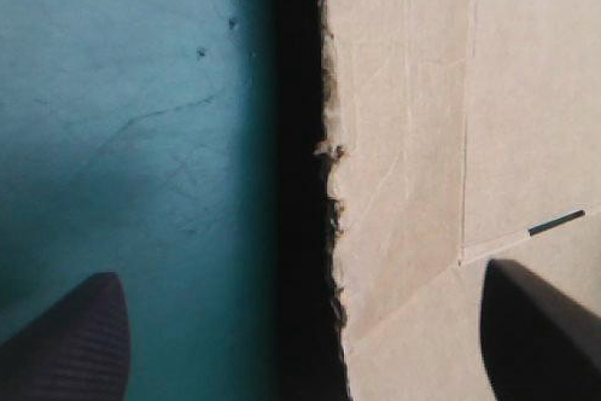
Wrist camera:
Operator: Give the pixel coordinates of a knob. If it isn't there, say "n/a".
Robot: n/a
